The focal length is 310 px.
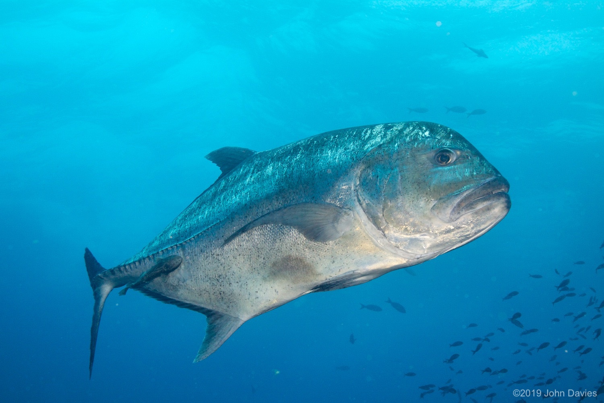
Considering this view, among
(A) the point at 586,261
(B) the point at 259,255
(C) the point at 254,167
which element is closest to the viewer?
(B) the point at 259,255

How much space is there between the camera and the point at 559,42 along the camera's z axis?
20.1 m

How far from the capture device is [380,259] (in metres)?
1.82

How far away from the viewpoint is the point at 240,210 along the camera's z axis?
7.29ft

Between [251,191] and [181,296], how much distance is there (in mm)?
1067

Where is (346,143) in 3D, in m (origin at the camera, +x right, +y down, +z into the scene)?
(0.30, -0.39, 2.10)

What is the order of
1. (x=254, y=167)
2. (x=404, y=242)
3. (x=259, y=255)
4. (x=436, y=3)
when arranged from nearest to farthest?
(x=404, y=242)
(x=259, y=255)
(x=254, y=167)
(x=436, y=3)

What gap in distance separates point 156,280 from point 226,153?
1285 millimetres

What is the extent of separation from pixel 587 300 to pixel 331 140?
93.5 meters

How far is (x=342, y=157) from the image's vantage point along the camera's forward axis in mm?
2023

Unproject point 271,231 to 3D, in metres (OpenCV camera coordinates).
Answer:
(-0.20, 0.20, 2.06)

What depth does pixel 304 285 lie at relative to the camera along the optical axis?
1989mm

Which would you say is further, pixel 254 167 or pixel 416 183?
pixel 254 167

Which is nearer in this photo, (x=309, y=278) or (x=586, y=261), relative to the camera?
(x=309, y=278)

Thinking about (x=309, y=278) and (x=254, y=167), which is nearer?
(x=309, y=278)

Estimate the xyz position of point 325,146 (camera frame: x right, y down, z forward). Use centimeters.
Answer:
(16, -39, 216)

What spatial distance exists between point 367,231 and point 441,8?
2213 cm

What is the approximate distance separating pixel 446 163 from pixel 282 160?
1.10m

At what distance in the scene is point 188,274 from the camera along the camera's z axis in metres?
2.42

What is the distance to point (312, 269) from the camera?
6.34ft

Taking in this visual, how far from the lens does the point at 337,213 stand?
184 cm

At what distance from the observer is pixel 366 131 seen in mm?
2129

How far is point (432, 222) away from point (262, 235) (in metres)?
1.06
